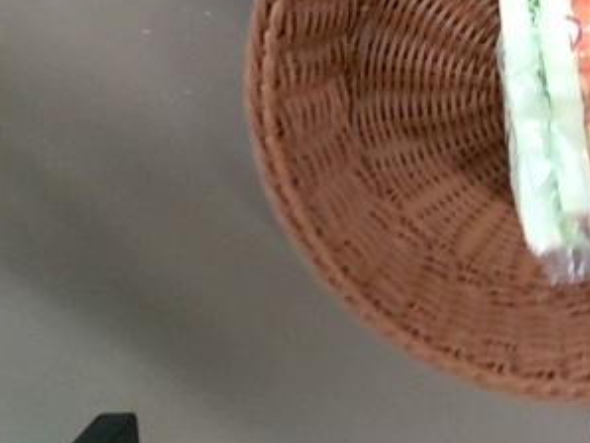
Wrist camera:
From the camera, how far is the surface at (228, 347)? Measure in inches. 18.6 in
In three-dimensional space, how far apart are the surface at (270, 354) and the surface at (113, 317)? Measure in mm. 98 mm
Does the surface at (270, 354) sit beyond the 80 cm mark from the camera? no
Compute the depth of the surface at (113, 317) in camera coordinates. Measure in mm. 489 mm
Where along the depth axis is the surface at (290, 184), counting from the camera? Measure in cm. 36.0 cm
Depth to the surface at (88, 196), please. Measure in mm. 461 mm
